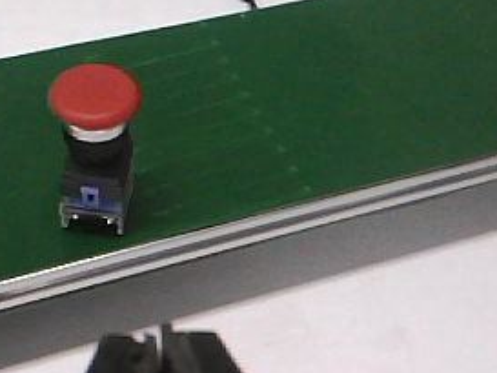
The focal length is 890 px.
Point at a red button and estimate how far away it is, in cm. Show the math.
Location: (93, 95)
Edges: (50, 97), (141, 97)
Size in pixels = 141 - 50 = 91 px
True size ≈ 3.7 cm
Distance from the camera = focal length * true size / size in pixels = 890 * 3.7 / 91 = 36.2 cm
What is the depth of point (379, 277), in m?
0.488
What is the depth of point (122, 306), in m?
0.472
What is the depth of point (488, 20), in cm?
52.7
